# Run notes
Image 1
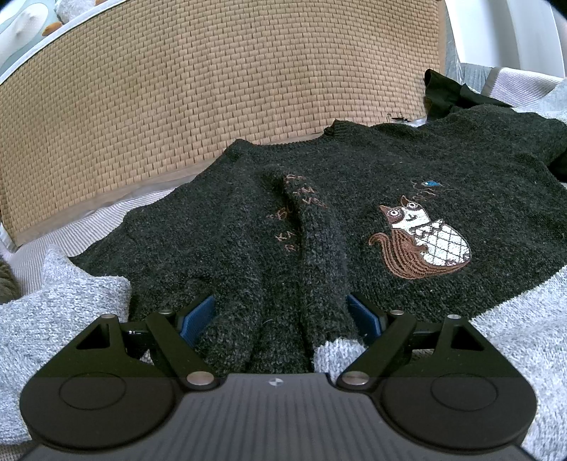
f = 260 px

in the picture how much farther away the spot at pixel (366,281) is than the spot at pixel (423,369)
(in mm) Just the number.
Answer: 103
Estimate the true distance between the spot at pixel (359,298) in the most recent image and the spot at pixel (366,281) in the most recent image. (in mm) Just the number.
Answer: 38
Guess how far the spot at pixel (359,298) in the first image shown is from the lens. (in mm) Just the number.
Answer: 128
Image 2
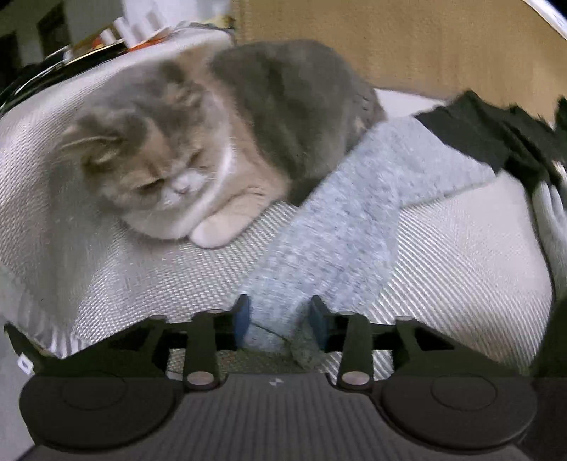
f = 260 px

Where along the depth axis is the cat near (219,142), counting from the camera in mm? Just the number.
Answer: 190
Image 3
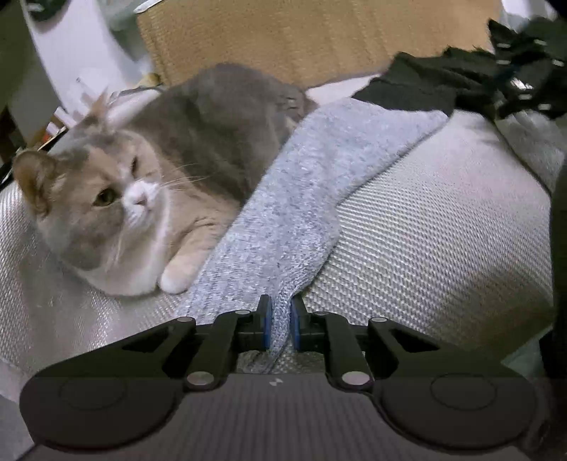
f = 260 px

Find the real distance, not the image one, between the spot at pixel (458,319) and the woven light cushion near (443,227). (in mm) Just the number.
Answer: 69
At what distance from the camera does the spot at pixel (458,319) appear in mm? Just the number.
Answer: 124
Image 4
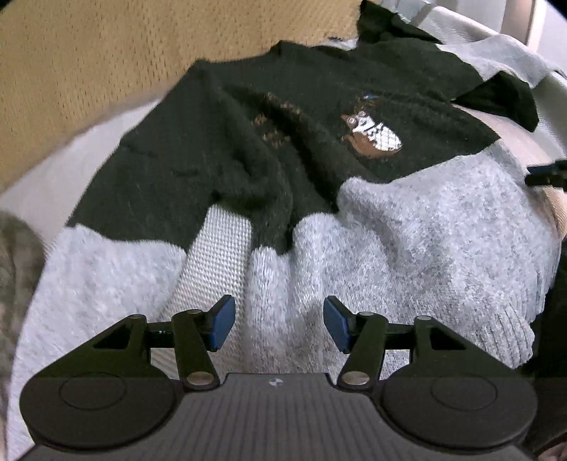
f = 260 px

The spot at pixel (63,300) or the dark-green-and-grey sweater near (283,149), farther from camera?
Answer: dark-green-and-grey sweater near (283,149)
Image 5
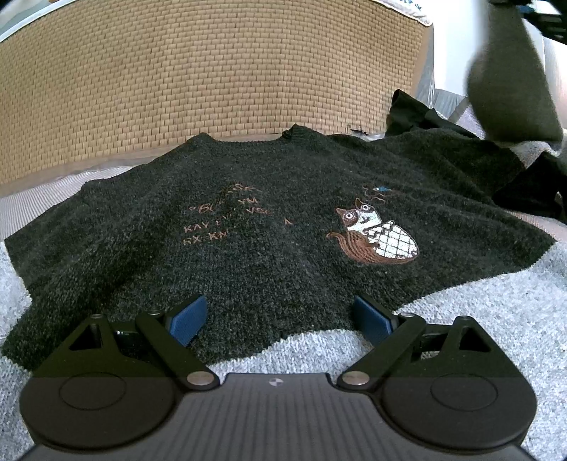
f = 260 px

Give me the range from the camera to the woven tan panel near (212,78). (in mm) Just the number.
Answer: 412
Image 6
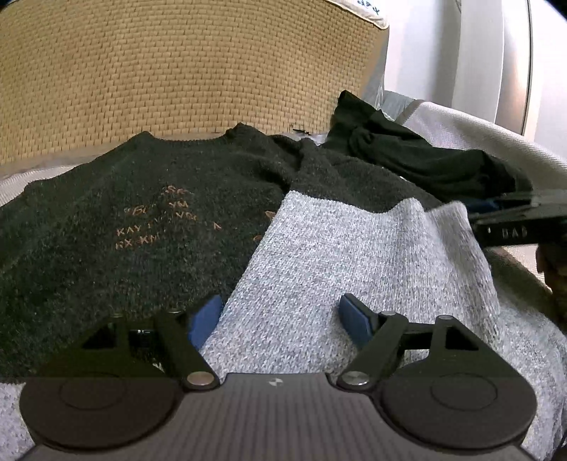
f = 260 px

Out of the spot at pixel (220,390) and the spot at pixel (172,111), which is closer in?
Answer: spot at pixel (220,390)
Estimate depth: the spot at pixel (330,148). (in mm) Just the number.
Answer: 487
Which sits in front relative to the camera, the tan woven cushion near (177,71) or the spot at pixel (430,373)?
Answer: spot at pixel (430,373)
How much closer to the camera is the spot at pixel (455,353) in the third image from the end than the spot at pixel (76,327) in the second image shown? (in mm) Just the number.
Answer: 109
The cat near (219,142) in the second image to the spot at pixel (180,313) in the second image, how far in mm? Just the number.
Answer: 138
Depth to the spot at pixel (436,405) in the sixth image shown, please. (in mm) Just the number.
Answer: 49
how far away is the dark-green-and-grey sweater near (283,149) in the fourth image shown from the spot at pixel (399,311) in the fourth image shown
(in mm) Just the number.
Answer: 207
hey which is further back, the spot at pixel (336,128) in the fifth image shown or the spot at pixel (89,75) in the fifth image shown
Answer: spot at pixel (336,128) in the fifth image shown
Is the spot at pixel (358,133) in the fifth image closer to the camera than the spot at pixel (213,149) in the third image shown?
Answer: no
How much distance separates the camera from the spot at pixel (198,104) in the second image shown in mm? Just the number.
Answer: 159
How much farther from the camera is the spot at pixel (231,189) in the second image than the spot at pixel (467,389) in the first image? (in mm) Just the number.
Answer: 172
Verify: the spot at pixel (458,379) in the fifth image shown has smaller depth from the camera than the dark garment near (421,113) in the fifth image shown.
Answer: yes
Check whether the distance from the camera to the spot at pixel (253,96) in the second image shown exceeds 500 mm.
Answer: no
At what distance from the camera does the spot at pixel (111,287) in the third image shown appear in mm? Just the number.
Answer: 193
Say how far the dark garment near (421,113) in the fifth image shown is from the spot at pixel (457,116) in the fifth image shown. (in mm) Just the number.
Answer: 107
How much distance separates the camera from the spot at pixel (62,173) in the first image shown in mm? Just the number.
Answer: 356
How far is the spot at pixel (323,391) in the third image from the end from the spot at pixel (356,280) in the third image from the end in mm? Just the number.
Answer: 152
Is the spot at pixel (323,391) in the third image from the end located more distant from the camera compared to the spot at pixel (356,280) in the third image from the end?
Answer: no
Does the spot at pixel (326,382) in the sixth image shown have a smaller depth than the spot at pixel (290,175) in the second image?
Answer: yes
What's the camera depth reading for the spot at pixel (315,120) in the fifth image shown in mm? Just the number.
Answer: 499
